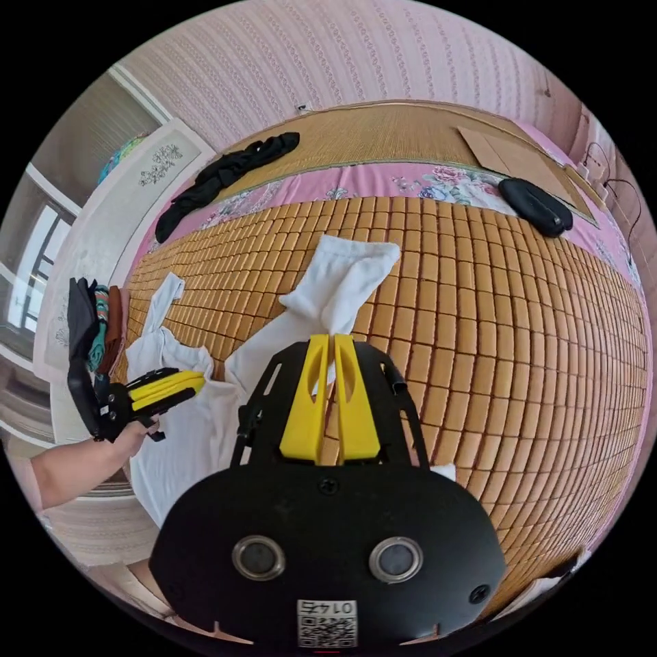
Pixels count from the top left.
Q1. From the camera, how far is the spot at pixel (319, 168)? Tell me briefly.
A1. 36.6 centimetres, roughly.

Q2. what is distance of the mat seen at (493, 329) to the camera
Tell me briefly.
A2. About 17.6 centimetres.

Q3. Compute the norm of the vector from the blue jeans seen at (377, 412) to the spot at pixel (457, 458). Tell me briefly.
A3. I can't spot any blue jeans.

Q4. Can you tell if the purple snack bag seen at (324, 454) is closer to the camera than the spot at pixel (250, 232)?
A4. I can't see the purple snack bag here.

